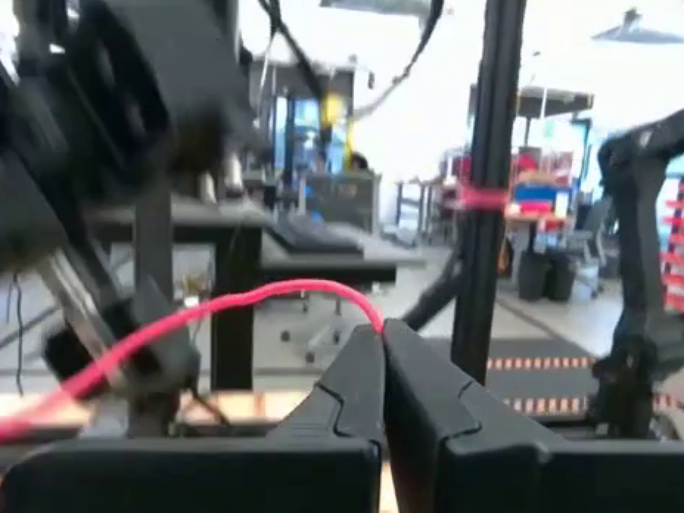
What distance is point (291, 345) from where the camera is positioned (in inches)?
112.99

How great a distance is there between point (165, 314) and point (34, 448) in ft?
1.524

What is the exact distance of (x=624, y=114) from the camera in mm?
4483

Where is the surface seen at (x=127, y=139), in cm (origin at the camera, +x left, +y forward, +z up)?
(7.4, 16.4, 4.0)

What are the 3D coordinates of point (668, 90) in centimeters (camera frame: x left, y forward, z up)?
(-293.6, 427.8, 149.3)

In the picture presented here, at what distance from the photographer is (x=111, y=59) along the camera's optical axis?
0.153m

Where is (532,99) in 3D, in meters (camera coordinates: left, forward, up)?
(-1.846, 4.622, 1.520)

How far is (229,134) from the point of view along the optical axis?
6.09 inches

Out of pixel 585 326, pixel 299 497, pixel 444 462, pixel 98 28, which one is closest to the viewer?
pixel 299 497

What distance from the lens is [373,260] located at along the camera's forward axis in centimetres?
98.1

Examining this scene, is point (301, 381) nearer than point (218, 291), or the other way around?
point (218, 291)

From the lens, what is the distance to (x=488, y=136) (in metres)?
0.513

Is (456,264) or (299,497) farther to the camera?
(456,264)

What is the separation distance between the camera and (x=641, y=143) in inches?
22.51

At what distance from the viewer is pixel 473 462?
0.054 metres

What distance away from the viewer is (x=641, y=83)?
4.356m

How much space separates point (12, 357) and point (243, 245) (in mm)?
2310

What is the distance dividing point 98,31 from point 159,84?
0.031 meters

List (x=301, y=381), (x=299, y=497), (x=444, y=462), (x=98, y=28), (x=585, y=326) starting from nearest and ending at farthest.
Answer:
1. (x=299, y=497)
2. (x=444, y=462)
3. (x=98, y=28)
4. (x=301, y=381)
5. (x=585, y=326)

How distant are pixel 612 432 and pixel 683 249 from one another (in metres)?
3.453

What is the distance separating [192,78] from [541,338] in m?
3.460

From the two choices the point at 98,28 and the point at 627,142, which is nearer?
the point at 98,28

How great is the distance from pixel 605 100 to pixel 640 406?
471.1cm
